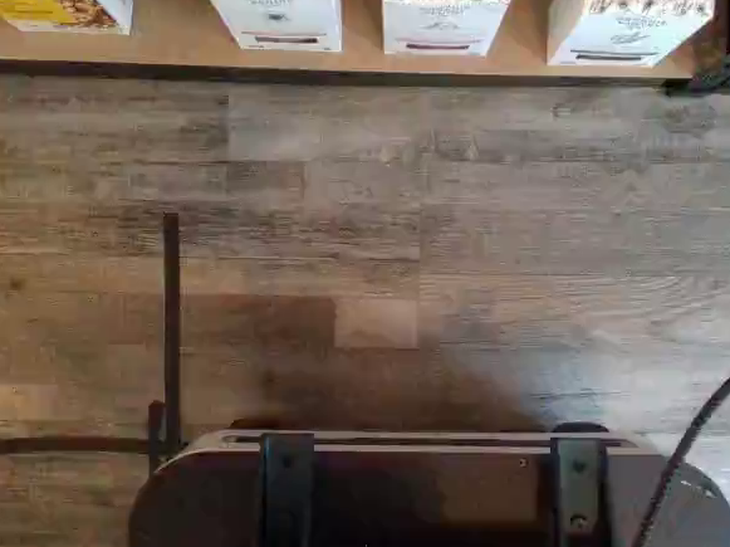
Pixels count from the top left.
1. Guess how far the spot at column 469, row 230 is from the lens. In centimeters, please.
Depth: 96.1 cm.
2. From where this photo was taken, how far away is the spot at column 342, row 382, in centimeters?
It's 96.8 cm away.
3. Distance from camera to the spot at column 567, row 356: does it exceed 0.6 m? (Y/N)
Y
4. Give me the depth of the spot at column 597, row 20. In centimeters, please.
Close to 72.5 cm.
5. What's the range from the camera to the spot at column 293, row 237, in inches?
The spot at column 293, row 237 sits about 38.2 in away.
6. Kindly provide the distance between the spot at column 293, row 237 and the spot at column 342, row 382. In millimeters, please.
roughly 197 mm
